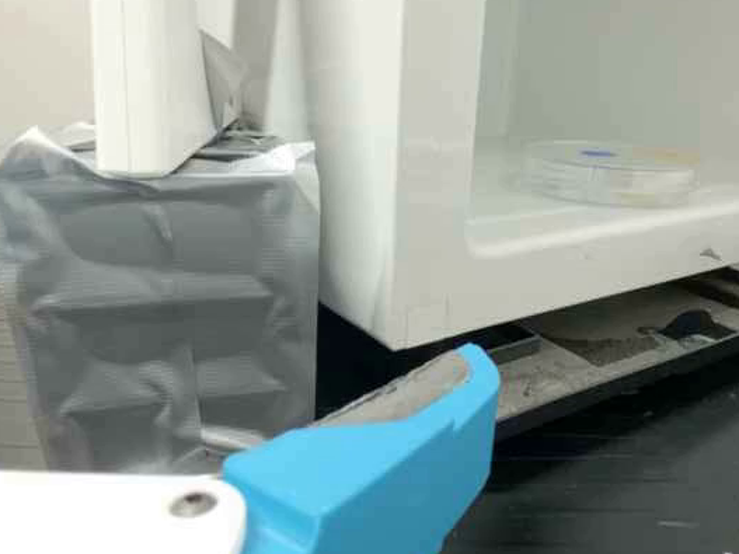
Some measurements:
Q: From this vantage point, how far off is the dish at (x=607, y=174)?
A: 302 mm
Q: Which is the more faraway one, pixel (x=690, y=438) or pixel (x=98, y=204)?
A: pixel (x=690, y=438)
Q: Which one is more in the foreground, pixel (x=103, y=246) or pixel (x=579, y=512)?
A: pixel (x=103, y=246)
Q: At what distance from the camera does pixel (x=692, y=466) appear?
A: 227 mm
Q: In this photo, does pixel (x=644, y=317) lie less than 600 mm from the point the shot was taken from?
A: yep
